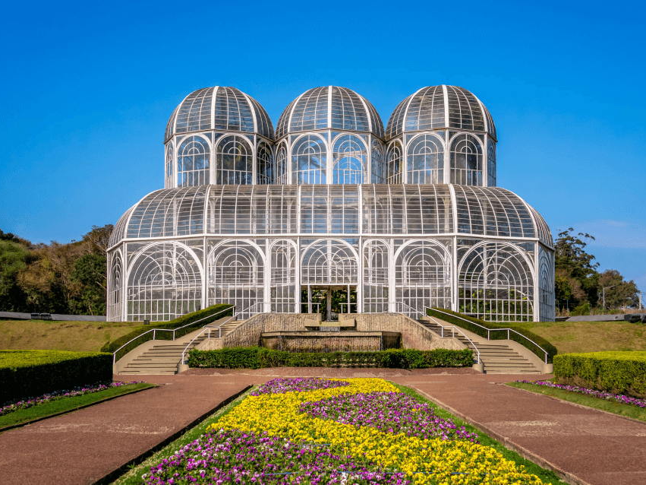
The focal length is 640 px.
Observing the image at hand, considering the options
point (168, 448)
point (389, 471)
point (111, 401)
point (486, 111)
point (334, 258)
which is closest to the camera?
point (389, 471)

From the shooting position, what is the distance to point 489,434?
1291cm

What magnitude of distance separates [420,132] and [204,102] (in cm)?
1690

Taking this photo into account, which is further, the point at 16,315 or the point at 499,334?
the point at 16,315

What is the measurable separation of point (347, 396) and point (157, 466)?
7905 millimetres

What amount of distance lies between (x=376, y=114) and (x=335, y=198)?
1269cm

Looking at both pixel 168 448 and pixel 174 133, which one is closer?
pixel 168 448

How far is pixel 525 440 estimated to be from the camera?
11952 millimetres

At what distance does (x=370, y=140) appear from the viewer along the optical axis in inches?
1937

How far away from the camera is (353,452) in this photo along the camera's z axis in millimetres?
10809

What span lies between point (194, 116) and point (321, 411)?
3858 cm

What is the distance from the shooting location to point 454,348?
28.9 meters

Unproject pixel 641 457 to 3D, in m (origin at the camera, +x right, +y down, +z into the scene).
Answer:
(5.41, 3.64, 10.70)

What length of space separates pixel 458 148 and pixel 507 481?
40.7 m

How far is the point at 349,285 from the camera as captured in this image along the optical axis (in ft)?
132

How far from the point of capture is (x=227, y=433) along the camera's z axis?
12.4m

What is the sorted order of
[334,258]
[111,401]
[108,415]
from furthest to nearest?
[334,258], [111,401], [108,415]

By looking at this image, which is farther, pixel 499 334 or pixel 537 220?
pixel 537 220

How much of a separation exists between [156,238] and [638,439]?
3418cm

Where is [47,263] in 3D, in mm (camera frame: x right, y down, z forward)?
(-30608, 2318, 72572)

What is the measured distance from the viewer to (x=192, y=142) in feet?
162

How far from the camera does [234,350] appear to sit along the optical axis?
2738 cm

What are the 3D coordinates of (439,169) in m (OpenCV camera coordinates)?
(8.61, -5.37, 47.24)
